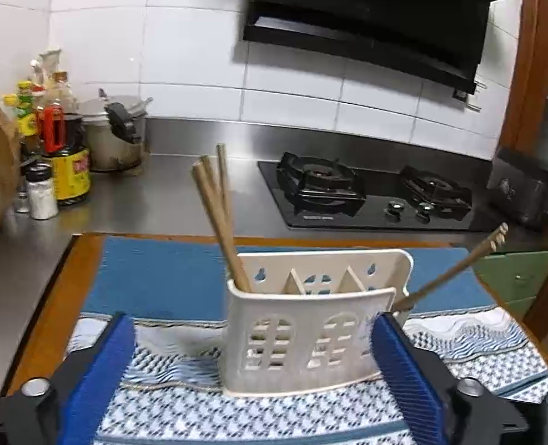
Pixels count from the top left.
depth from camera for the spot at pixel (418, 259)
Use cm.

59 cm

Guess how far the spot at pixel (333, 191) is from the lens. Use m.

0.90 m

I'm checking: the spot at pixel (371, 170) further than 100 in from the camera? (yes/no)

no

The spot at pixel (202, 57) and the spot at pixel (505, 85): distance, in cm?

129 cm

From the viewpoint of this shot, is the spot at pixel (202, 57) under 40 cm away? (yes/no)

no

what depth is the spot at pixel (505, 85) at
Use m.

1.19 m

